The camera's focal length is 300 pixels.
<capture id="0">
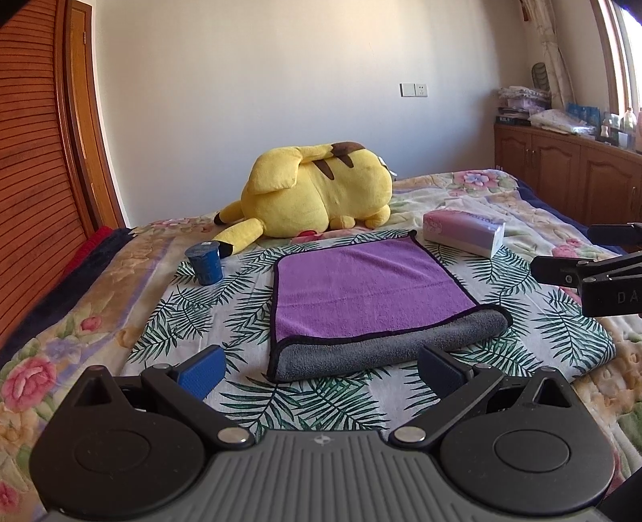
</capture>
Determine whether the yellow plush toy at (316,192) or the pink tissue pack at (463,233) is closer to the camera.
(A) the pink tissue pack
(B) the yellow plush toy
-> A
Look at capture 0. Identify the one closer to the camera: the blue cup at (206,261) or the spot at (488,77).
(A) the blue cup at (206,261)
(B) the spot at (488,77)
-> A
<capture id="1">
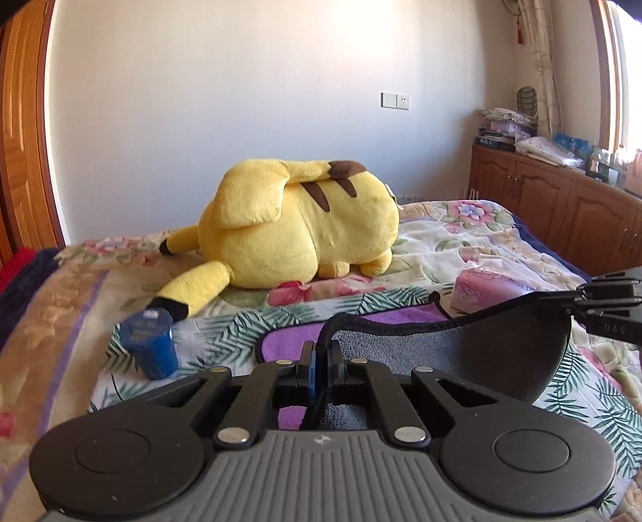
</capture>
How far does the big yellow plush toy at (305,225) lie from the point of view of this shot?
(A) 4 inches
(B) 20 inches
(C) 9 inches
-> B
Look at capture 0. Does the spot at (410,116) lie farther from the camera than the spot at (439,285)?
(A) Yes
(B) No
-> A
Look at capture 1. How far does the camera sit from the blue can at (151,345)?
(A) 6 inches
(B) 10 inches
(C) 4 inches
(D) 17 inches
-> B
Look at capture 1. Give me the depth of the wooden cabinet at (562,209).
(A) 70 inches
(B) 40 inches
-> B
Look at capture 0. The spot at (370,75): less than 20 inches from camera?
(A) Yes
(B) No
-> B
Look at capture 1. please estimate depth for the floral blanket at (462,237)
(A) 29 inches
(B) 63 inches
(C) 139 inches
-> A
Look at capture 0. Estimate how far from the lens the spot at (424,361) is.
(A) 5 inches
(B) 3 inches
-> A
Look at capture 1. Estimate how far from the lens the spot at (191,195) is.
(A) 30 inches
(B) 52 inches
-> B
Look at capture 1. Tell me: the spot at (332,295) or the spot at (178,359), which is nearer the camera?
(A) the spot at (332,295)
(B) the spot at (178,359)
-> B
